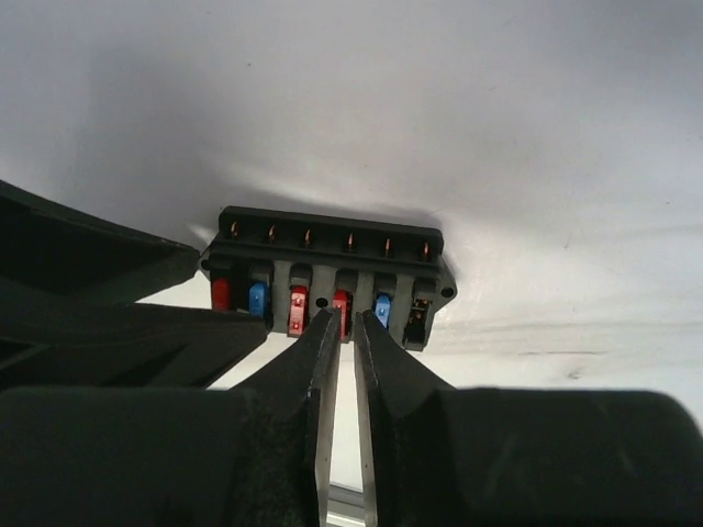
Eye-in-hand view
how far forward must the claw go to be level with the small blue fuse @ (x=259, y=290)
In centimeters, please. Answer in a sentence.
Measured along the approach axis, the fingertips are short of the small blue fuse @ (x=259, y=290) by 1.5 centimetres.
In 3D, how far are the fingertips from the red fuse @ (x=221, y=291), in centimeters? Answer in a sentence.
The gap between the jaw tips and the red fuse @ (x=221, y=291) is about 4.8 centimetres.
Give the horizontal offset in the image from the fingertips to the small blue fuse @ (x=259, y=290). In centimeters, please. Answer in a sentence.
The TCP must translate sideways to align with the small blue fuse @ (x=259, y=290), by 3.0 centimetres to the left.
